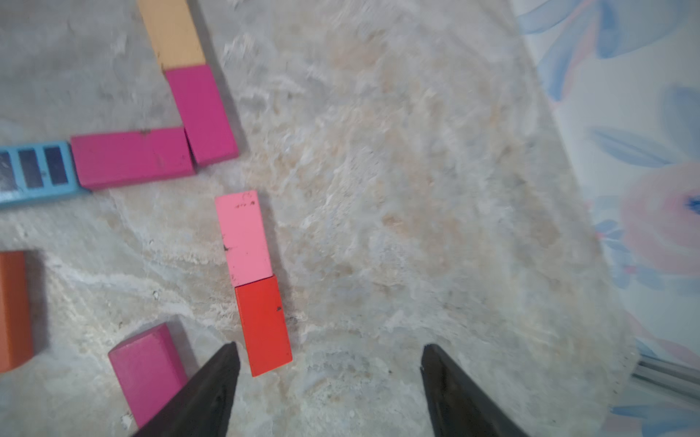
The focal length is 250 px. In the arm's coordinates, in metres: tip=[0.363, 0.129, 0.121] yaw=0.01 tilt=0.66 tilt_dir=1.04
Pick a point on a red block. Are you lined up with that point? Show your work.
Red block: at (264, 325)
Going straight down, the gripper lands at: (284, 297)
Gap right in the image ≈ -0.016 m
Gap up in the image ≈ -0.016 m
Image right, in the arm's axes = (cos(yaw), sin(yaw)) = (cos(0.01), sin(0.01)) = (1.000, 0.010)
Image up, in the arm's axes = (-sin(yaw), cos(yaw)) = (-0.010, 1.000)
Move = gap right × image right + gap up × image up = -0.016 × (1.000, 0.010) + (-0.016) × (-0.010, 1.000) = (-0.016, -0.016) m
Target = tip + move = (0.363, 0.129) + (-0.016, -0.016) = (0.347, 0.113) m
Length of the move = √((-0.016)² + (-0.016)²) = 0.023 m
Lined up (within 0.02 m)? 0.023 ≥ 0.02, so no
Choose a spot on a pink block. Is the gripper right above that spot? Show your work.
Pink block: at (244, 236)
Going straight down, the gripper lands at: (284, 297)
Gap right in the image ≈ -0.033 m
Gap up in the image ≈ 0.045 m
Image right, in the arm's axes = (cos(yaw), sin(yaw)) = (cos(0.01), sin(0.01)) = (1.000, 0.010)
Image up, in the arm's axes = (-sin(yaw), cos(yaw)) = (-0.010, 1.000)
Move = gap right × image right + gap up × image up = -0.033 × (1.000, 0.010) + 0.045 × (-0.010, 1.000) = (-0.033, 0.045) m
Target = tip + move = (0.363, 0.129) + (-0.033, 0.045) = (0.330, 0.174) m
Length of the move = √((-0.033)² + 0.045²) = 0.056 m
Lined up (within 0.02 m)? 0.056 ≥ 0.02, so no
